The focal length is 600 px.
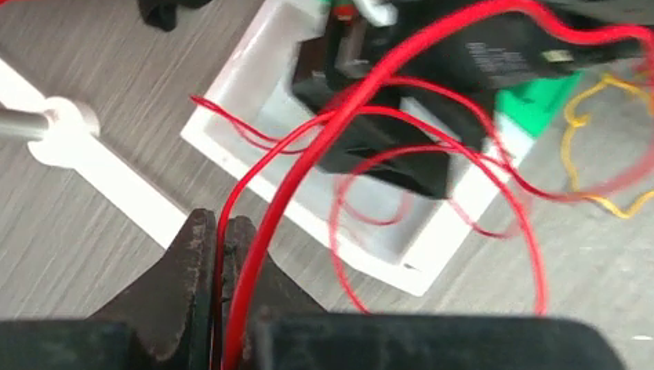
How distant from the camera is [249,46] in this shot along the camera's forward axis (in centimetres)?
37.2

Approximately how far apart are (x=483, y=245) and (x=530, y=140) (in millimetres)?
80

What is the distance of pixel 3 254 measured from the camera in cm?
49.9

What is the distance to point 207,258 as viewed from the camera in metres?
0.107

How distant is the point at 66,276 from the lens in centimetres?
48.5

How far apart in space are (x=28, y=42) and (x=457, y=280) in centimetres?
40.8

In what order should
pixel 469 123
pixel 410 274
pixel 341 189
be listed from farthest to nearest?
pixel 341 189
pixel 410 274
pixel 469 123

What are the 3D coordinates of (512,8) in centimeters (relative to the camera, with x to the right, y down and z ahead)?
(5.8, -5.6, 19.8)

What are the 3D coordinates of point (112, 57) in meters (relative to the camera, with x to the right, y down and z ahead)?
(-0.181, -0.108, 0.478)

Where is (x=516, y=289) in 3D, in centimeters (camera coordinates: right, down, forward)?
(12.0, 6.7, 41.7)

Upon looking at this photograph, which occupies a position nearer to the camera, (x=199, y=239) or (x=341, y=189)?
(x=199, y=239)

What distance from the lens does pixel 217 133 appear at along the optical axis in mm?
392

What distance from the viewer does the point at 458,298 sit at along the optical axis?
42.4cm

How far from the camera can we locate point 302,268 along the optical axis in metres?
0.445

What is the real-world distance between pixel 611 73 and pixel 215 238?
0.356 metres

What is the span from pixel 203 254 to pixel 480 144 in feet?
0.567

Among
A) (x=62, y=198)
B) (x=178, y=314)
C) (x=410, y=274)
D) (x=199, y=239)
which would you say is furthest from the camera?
(x=62, y=198)

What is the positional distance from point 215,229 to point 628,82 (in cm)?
35.4

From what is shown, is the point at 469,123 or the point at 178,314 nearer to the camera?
the point at 178,314

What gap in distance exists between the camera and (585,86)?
0.409 metres

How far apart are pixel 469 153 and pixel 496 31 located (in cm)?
6.2

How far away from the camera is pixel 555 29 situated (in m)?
0.198

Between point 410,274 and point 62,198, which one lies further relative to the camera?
point 62,198
